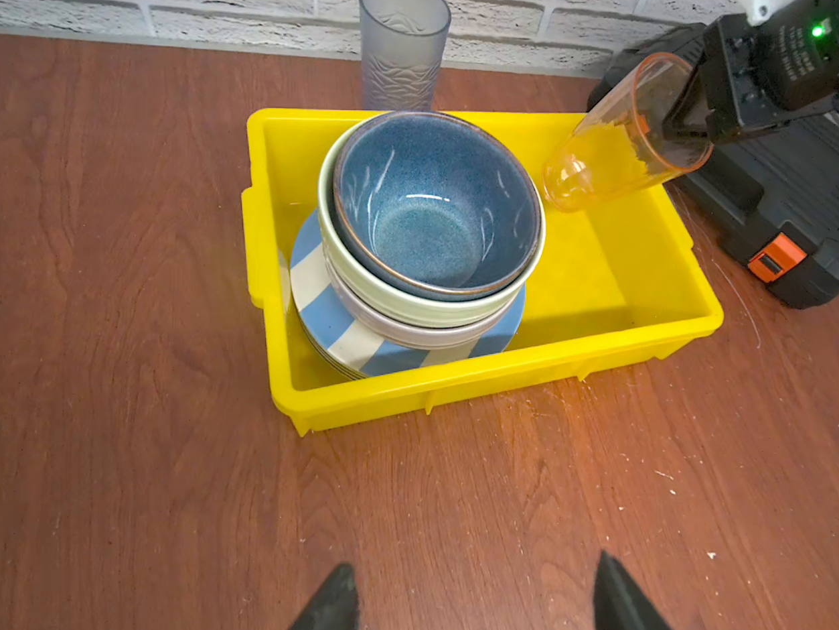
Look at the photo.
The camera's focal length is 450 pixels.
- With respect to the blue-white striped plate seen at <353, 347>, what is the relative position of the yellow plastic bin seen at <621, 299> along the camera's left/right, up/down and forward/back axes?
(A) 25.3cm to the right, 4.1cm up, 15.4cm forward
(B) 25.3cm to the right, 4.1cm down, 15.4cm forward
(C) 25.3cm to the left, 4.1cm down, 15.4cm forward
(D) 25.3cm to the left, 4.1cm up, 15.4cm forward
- (A) 25.3cm to the right, 4.1cm up, 15.4cm forward
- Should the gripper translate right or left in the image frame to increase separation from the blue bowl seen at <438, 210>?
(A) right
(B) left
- (A) right
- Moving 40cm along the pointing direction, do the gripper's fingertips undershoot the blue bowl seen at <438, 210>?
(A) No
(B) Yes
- (A) No
